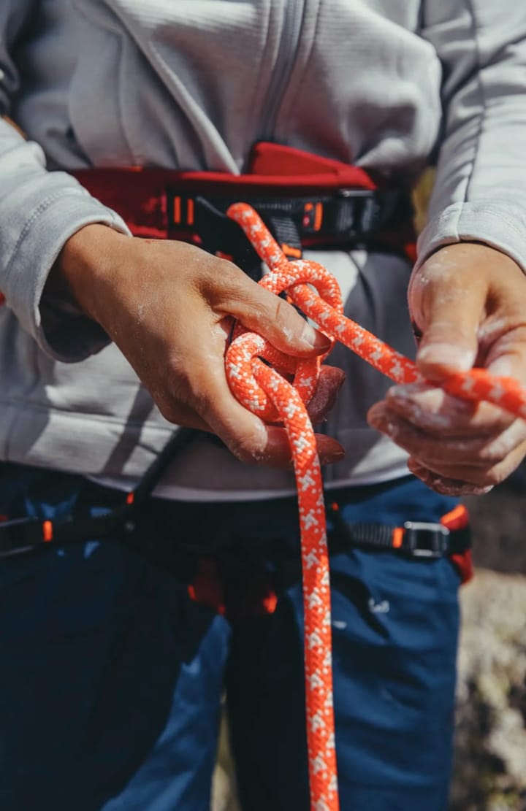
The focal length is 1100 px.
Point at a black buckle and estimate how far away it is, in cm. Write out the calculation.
Position in the image: (425, 539)
Edge pixels: (403, 535), (448, 543)
Size in pixels = sqrt((448 - 403)**2 + (543 - 535)**2) = 46 px
True size ~ 3.1 cm
Depth = focal length * true size / size in pixels = 1100 * 3.1 / 46 = 74.1 cm
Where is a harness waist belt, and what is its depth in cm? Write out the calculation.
Position in the image: (276, 198)
Edge pixels: (74, 174), (412, 213)
Size in pixels = sqrt((412 - 74)**2 + (213 - 174)**2) = 340 px
True size ~ 21.2 cm
Depth = focal length * true size / size in pixels = 1100 * 21.2 / 340 = 68.6 cm
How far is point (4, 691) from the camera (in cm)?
68.0
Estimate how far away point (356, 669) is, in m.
0.739
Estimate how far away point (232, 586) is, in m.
0.757
